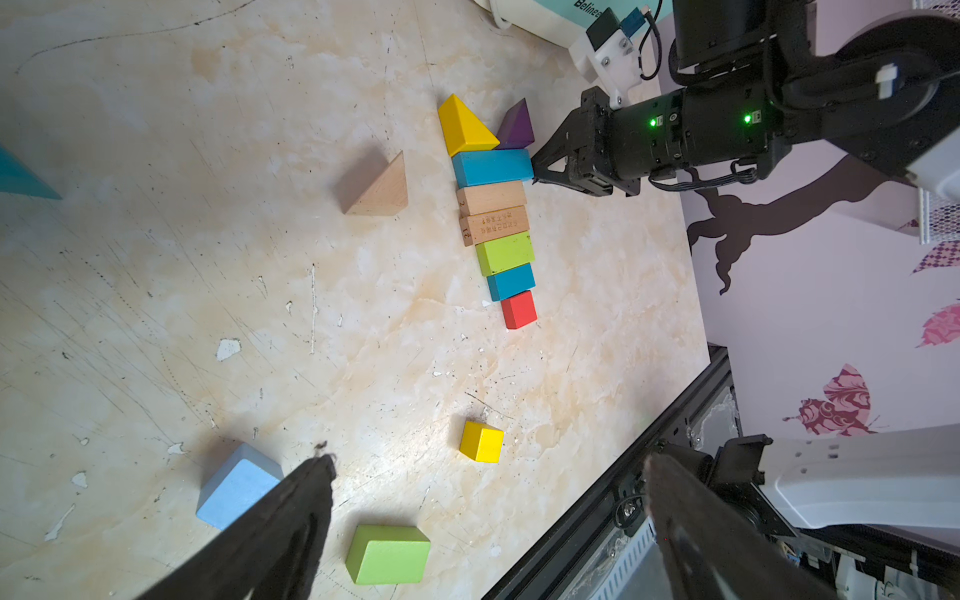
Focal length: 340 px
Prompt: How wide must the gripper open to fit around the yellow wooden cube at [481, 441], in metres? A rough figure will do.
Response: roughly 0.03 m

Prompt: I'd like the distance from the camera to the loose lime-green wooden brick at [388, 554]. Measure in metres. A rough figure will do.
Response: roughly 0.23 m

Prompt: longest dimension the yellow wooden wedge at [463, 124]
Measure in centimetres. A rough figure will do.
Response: roughly 5 cm

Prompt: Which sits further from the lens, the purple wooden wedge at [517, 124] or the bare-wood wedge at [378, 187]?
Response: the purple wooden wedge

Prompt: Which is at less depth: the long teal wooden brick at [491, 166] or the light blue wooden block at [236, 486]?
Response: the light blue wooden block

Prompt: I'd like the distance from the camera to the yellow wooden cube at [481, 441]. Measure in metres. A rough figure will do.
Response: roughly 0.28 m

